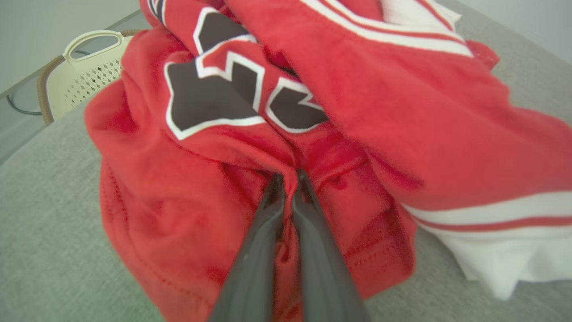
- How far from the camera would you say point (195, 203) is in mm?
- 85 millimeters
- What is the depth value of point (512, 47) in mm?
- 177 millimeters
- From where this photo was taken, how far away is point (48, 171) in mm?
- 105 millimeters
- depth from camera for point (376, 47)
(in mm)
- 86 millimeters
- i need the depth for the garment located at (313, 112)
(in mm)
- 92 millimeters
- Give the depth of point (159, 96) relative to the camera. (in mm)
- 98 millimeters
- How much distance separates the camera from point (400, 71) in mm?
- 79 millimeters
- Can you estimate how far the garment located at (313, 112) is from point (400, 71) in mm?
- 36 millimeters
